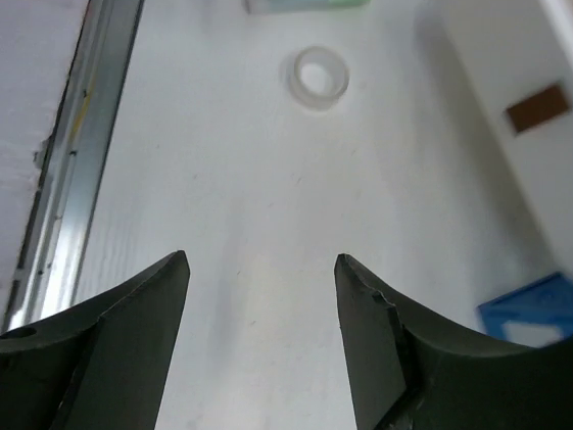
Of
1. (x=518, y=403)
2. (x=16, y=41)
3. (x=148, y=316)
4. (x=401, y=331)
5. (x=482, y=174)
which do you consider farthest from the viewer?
(x=482, y=174)

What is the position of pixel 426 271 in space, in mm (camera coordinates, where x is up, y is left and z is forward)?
(-47, -116, 333)

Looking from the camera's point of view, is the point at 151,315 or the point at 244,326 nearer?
the point at 151,315

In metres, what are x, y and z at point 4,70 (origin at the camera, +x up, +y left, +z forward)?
(0.110, 0.216, 0.299)

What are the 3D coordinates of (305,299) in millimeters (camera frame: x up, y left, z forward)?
(-66, -15, 311)

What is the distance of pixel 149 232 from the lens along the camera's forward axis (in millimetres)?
300

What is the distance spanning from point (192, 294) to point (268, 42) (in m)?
0.22

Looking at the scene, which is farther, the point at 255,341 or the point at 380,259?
the point at 380,259

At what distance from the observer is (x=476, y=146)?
362 millimetres

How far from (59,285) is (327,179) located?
219 mm

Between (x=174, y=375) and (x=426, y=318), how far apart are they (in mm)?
245

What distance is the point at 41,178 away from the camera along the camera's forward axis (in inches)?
11.44

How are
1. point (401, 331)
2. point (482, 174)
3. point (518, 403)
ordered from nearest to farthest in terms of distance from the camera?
point (518, 403) → point (401, 331) → point (482, 174)

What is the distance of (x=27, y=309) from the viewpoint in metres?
0.28

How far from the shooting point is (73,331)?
76 millimetres

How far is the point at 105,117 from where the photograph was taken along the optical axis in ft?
1.03

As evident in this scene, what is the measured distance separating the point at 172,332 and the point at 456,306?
274mm

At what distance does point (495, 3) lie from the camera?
0.904ft

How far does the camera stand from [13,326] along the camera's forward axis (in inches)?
10.66

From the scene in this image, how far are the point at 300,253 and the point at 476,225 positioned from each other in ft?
0.52

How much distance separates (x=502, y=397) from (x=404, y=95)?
0.35 meters

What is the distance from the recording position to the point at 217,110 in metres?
0.33

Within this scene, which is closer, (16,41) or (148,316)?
(148,316)
